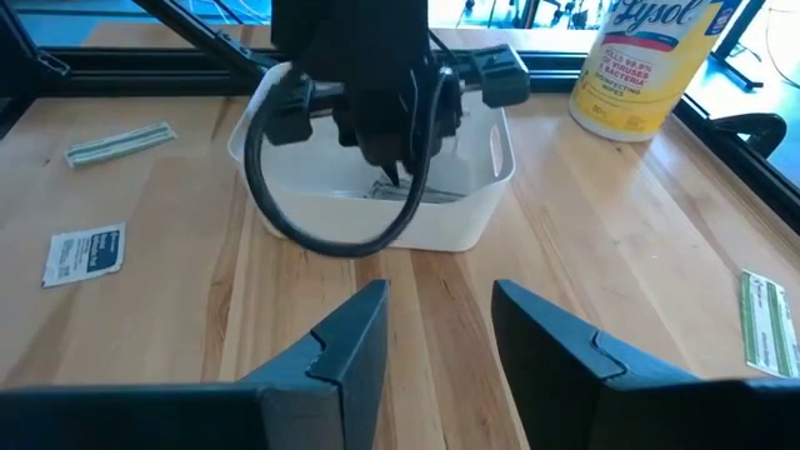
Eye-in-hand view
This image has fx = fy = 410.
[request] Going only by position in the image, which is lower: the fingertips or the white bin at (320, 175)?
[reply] the fingertips
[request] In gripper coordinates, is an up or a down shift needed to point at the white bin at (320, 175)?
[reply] down
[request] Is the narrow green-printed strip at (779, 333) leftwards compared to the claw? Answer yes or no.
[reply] no
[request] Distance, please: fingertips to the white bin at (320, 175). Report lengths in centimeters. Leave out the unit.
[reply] 28.6
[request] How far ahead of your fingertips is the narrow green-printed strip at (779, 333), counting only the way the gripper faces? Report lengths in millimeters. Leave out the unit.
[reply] 158
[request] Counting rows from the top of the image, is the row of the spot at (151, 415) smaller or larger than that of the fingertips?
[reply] larger
